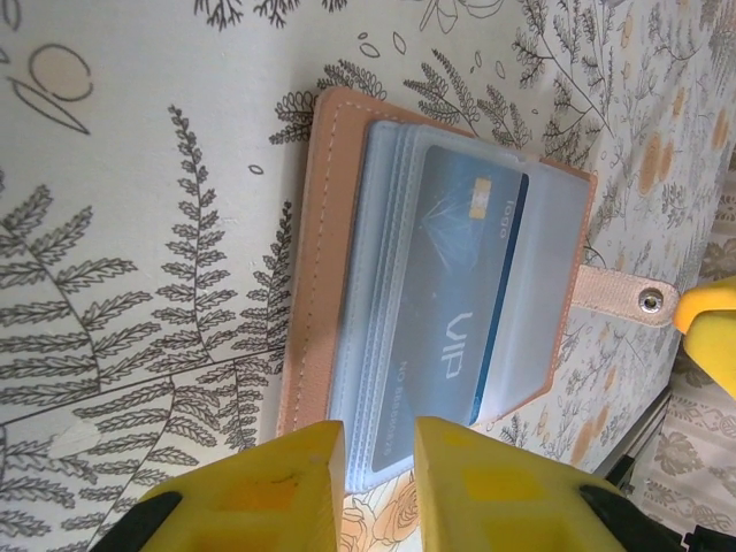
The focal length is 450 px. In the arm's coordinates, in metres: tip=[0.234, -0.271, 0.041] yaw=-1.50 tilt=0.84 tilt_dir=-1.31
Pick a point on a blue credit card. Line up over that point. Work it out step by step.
Blue credit card: at (472, 198)
Going straight down, the gripper lands at: (321, 406)
Error right in the image: about 0.048 m
Error up in the image: about 0.044 m
Image right, in the arm's axes = (cos(yaw), sin(yaw)) = (cos(-1.50), sin(-1.50)) = (0.071, -0.997)
Image up, in the arm's axes = (-sin(yaw), cos(yaw)) = (0.997, 0.071)
Move = error right * image right + error up * image up = 0.048 * (0.071, -0.997) + 0.044 * (0.997, 0.071) = (0.047, -0.045) m
Target = tip + move = (0.234, -0.271) + (0.047, -0.045) = (0.281, -0.316) m
Distance to move = sqrt(0.047^2 + (-0.045)^2) = 0.065 m
Lined up before the move (within 0.02 m)? 0.065 >= 0.02, so no
